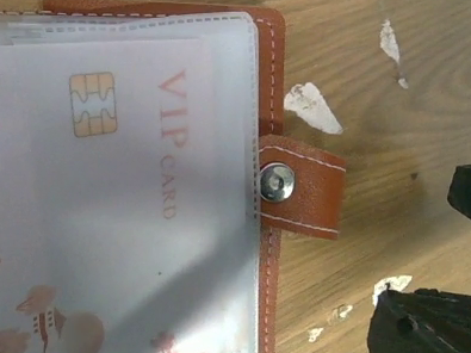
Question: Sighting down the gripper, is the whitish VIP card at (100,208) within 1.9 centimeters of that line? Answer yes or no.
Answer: no

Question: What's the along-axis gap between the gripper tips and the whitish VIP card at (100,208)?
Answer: Looks like 0.6 centimeters.

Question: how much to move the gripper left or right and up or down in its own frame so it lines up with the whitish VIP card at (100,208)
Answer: Shift 1.6 centimeters to the left and 2.4 centimeters up.

